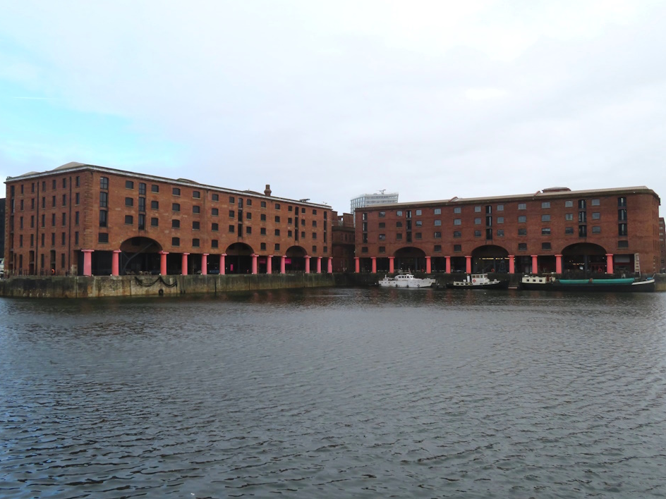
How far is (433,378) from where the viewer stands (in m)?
20.6

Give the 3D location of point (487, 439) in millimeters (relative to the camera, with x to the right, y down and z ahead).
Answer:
(4076, 5006, 13763)

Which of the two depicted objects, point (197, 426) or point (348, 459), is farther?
point (197, 426)

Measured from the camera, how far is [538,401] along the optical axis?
1740 centimetres

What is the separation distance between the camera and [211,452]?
506 inches

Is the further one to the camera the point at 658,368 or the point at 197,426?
the point at 658,368

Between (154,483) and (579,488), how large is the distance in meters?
8.96

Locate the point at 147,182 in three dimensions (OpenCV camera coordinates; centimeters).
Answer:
(-2805, -1020, 7891)

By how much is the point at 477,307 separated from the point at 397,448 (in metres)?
45.5

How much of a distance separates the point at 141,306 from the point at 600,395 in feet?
154

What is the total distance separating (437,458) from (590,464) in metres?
3.52

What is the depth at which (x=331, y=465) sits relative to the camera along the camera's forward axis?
39.7 ft

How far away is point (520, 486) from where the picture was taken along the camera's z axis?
1100cm

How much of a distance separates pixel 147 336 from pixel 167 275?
145 ft

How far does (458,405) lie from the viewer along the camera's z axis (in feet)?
55.4

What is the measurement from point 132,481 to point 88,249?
66.5 metres

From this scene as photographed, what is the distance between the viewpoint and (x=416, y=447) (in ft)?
43.5

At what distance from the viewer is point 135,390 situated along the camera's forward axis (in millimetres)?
18637

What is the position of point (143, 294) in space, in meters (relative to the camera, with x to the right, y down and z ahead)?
(-25.99, 6.15, 71.64)

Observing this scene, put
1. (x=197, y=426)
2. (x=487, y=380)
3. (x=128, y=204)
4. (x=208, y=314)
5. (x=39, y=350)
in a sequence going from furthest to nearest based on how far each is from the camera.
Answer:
(x=128, y=204) → (x=208, y=314) → (x=39, y=350) → (x=487, y=380) → (x=197, y=426)

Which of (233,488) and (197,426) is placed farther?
(197,426)

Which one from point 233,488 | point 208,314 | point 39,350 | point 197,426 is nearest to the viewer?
point 233,488

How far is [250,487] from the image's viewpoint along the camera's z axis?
1099 centimetres
